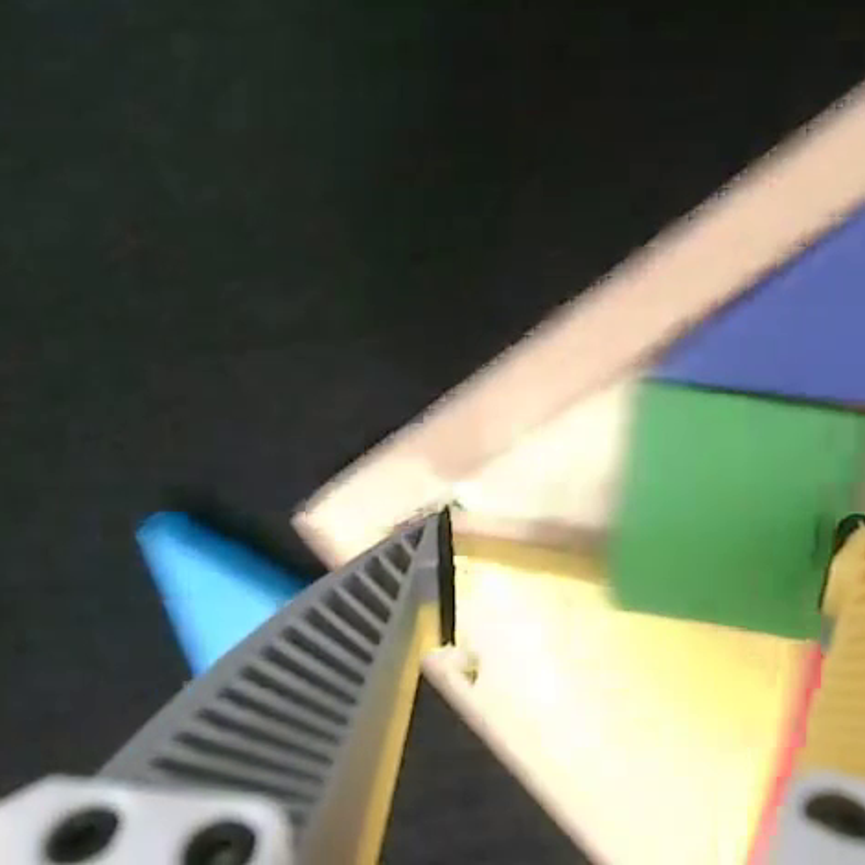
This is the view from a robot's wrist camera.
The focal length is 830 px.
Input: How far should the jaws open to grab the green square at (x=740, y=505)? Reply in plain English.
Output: Maybe 34 mm.
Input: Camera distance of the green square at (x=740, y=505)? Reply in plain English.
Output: Maybe 131 mm.
